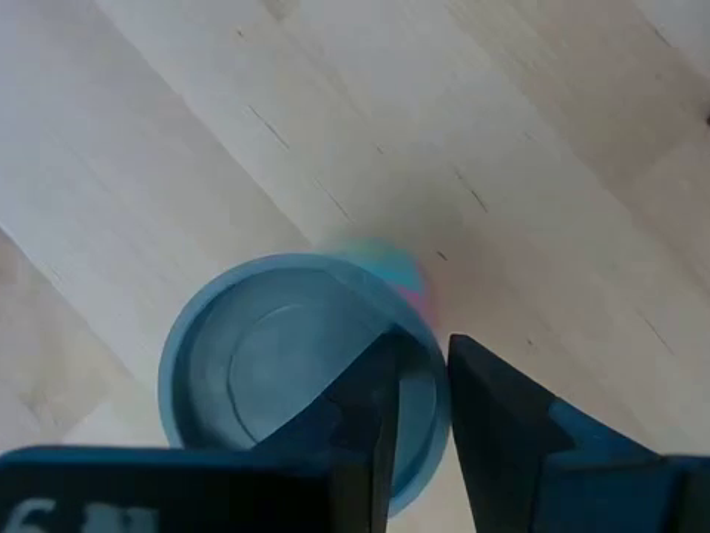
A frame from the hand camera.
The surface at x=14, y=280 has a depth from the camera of 8 inches.
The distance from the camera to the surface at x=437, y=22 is 6 inches.
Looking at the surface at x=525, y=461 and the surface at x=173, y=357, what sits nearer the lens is the surface at x=525, y=461.
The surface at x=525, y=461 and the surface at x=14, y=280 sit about 8 inches from each other.
